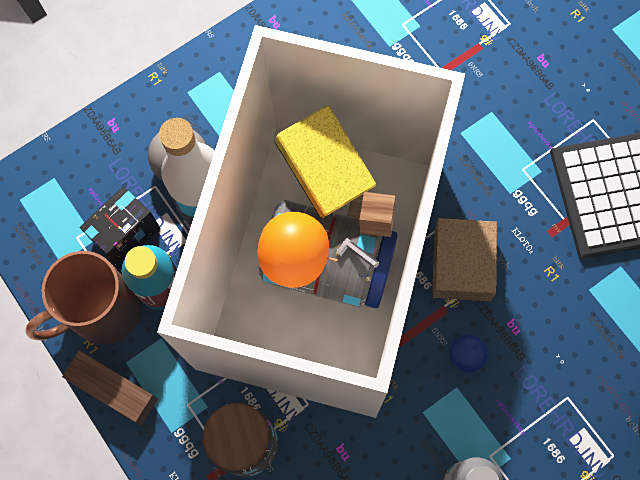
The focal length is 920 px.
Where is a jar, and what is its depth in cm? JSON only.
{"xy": [240, 439], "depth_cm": 85.7}
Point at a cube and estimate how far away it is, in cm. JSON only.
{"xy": [377, 214], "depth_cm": 88.5}
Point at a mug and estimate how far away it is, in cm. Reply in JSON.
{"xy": [85, 299], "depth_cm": 100.6}
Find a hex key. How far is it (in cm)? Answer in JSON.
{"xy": [357, 251], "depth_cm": 89.4}
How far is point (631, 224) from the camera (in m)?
1.007
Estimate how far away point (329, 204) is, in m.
0.891
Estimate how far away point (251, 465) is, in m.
0.852
